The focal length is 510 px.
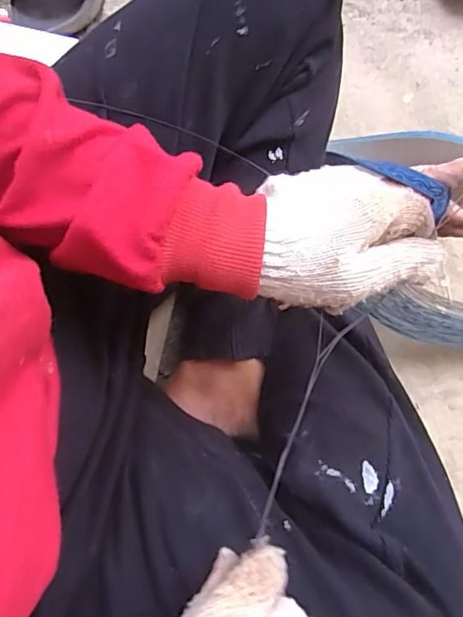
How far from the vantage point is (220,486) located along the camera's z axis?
0.38 meters

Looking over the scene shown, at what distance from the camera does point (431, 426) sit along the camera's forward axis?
1.765 feet

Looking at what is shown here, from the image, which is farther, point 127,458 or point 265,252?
point 127,458

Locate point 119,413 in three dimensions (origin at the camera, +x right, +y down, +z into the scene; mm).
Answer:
(-76, 68, 360)

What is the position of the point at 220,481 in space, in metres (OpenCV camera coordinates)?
(-0.008, 0.118, 0.381)

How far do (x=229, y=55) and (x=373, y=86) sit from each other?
10.42 inches

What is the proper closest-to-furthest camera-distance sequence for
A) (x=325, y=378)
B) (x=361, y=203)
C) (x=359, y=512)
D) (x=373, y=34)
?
(x=361, y=203), (x=359, y=512), (x=325, y=378), (x=373, y=34)

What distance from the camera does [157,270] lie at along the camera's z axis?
274mm

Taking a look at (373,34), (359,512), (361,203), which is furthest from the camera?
(373,34)

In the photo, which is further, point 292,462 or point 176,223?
point 292,462

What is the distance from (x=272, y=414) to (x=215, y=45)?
0.29 metres

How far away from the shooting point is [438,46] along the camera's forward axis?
556 mm

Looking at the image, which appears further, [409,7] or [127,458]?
[409,7]

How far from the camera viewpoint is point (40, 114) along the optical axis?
259mm

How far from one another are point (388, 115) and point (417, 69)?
66mm

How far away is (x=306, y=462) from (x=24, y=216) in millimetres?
254

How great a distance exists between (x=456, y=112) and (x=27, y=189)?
50.1 cm

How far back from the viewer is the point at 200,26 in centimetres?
34.8

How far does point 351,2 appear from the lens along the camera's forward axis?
21.82 inches

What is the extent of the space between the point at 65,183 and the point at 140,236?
0.05 meters

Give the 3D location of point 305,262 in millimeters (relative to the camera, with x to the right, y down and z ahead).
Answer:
(39, -26, 270)

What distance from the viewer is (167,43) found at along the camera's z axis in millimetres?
352

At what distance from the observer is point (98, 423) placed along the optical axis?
1.179 feet
